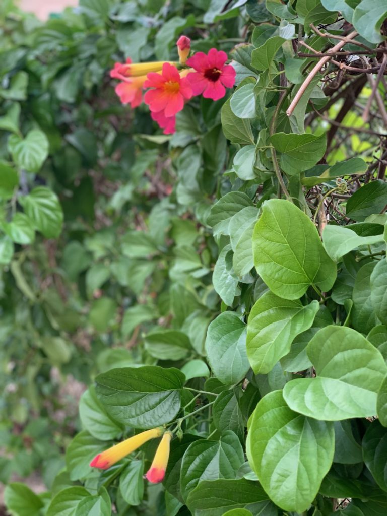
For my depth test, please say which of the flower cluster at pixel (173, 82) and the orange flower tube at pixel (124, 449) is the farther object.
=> flower cluster
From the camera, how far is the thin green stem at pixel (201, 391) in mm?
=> 474
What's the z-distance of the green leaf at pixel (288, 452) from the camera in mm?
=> 373
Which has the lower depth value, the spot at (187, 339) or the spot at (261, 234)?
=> spot at (261, 234)
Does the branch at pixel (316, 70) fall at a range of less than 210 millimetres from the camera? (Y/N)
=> N
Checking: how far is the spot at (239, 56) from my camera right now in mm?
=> 520
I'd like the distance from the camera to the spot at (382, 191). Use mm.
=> 459
